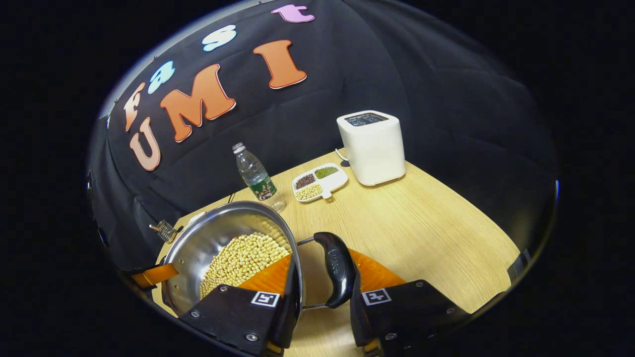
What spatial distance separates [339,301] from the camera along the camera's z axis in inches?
3.05

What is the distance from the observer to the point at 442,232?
0.192 metres

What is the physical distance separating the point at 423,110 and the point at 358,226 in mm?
622

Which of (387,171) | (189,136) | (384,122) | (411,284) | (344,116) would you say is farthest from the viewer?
(189,136)

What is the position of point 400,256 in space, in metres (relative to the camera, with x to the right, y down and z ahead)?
(0.128, 0.130, 0.196)

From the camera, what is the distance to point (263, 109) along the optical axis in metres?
0.551

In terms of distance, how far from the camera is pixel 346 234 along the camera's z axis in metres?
0.275

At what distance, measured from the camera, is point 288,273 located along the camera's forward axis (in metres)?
0.095

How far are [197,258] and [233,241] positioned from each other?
0.283 ft

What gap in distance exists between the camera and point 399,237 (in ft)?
0.743

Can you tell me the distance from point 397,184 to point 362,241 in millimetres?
174

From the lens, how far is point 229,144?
582mm

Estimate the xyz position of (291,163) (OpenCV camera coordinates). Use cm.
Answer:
(-11.3, -9.3, 68.9)

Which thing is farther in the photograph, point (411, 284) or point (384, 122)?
point (384, 122)

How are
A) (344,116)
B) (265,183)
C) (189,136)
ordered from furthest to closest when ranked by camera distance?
(189,136) → (344,116) → (265,183)

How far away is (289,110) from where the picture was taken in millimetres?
577

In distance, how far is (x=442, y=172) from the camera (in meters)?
0.573

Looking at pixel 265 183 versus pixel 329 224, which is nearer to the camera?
pixel 329 224

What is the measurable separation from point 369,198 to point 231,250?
296 millimetres

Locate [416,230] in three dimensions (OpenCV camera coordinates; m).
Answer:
(0.169, 0.093, 0.222)

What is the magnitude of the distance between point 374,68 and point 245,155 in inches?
25.99

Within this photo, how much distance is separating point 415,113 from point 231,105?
2.567 feet

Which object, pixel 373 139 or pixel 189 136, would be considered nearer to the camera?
pixel 373 139
